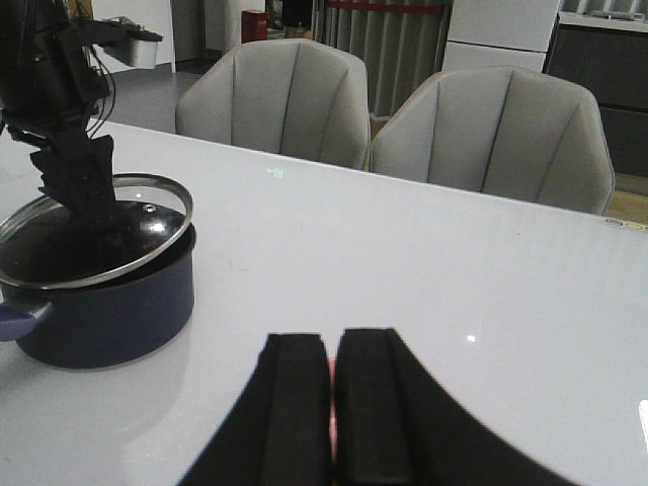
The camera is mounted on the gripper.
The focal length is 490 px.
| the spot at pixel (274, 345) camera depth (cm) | 10.3 |
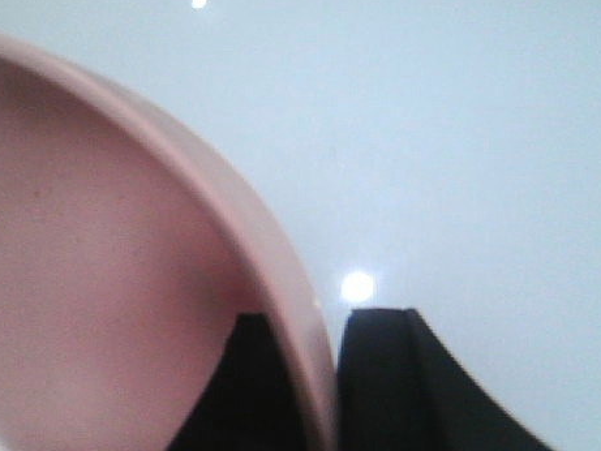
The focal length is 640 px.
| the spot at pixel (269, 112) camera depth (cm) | 48.7 |
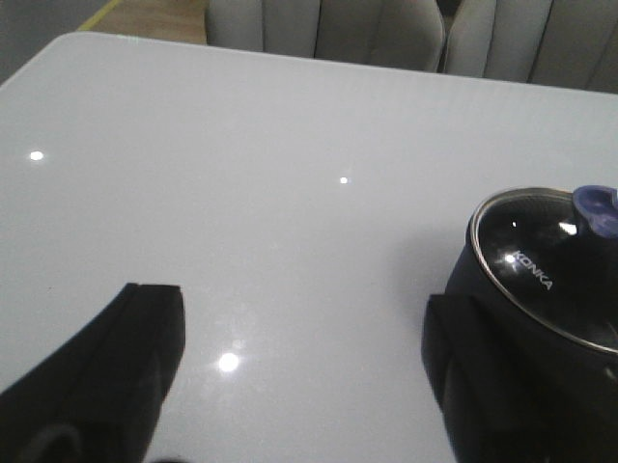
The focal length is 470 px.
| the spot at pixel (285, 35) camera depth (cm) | 98.4 |
